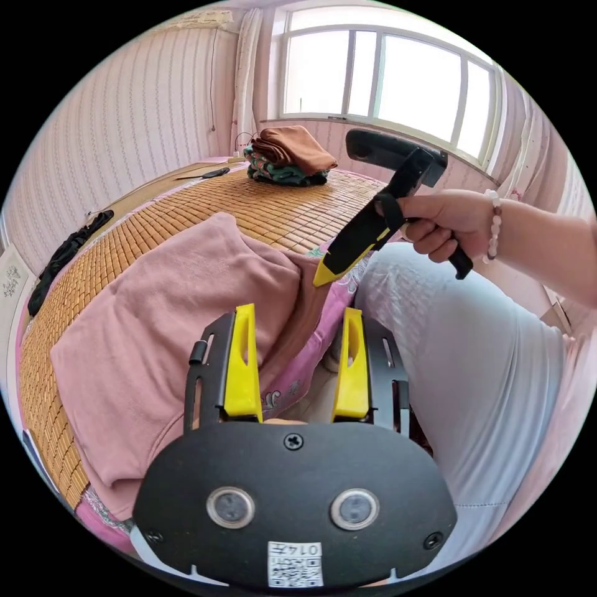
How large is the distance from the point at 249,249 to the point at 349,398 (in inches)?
10.06

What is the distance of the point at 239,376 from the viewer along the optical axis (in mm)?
72

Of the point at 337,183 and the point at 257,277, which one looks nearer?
the point at 257,277

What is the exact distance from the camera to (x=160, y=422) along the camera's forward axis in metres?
0.139

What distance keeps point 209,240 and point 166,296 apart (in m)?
0.115

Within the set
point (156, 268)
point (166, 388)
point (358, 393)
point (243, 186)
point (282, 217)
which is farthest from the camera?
point (243, 186)

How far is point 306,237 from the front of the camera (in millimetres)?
376

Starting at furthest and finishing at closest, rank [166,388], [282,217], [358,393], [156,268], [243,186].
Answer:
1. [243,186]
2. [282,217]
3. [156,268]
4. [166,388]
5. [358,393]

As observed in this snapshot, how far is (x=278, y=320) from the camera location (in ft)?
0.720

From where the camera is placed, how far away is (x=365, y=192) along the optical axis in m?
0.624

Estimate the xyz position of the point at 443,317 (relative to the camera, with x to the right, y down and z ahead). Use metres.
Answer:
(0.185, 0.015, 0.182)

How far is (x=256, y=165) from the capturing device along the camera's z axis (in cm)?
59.1

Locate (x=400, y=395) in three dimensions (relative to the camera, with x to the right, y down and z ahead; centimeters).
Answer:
(4.5, 4.0, 6.4)

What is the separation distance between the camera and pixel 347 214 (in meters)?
0.466

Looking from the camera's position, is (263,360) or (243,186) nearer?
(263,360)

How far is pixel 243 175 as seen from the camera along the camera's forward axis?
2.423 feet

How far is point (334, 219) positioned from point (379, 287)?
0.251 m

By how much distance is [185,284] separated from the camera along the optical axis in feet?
0.714

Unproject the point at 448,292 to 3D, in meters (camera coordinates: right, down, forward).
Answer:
(0.202, -0.018, 0.186)

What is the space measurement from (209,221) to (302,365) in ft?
0.979

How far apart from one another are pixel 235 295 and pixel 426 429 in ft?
1.033

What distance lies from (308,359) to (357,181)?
35.80 inches

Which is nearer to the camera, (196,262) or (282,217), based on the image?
(196,262)
